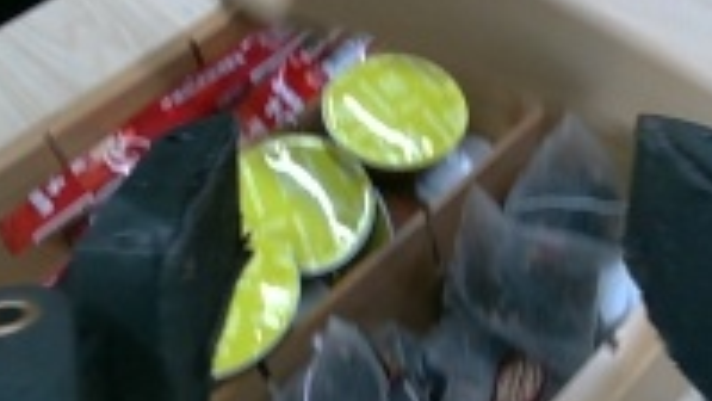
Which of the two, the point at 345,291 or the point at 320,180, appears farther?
the point at 320,180

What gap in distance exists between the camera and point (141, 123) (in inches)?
11.42

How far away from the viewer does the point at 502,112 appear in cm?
30.2

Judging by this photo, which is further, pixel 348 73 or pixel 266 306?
pixel 348 73

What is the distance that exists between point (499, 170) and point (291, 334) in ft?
0.290

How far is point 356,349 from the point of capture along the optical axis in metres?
0.211

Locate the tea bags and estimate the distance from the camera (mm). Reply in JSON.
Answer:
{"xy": [506, 298], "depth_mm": 236}

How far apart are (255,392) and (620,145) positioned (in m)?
0.142

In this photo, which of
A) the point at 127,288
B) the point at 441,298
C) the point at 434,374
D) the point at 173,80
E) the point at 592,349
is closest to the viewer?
the point at 127,288

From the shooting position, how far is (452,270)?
0.259 meters

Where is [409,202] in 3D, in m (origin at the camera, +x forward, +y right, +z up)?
(0.290, 0.020, 0.000)

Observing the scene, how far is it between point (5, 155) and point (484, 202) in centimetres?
18.5

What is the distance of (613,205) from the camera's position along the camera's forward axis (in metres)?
0.250

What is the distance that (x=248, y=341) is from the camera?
0.225 metres

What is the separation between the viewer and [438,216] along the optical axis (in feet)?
0.832

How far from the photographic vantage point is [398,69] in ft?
0.958

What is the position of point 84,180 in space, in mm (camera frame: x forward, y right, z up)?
(279, -97, 8)
